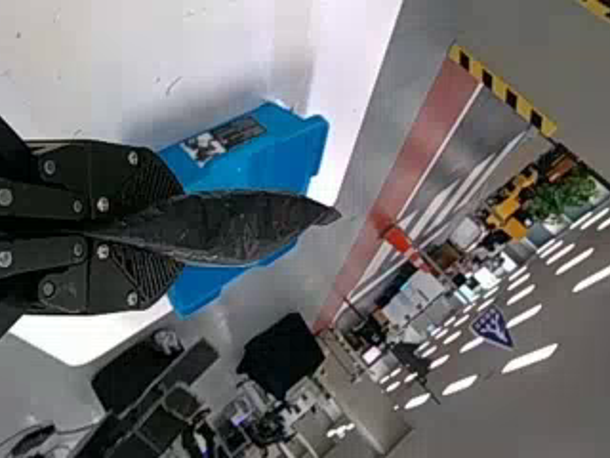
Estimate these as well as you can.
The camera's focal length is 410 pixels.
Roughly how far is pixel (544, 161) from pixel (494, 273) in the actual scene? 2.81 m
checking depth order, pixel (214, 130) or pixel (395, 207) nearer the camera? pixel (214, 130)
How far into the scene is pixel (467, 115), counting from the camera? 3.81 m
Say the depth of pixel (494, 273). 9.35 m
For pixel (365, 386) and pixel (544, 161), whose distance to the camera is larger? pixel (544, 161)
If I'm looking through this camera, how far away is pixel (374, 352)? 8.81 m
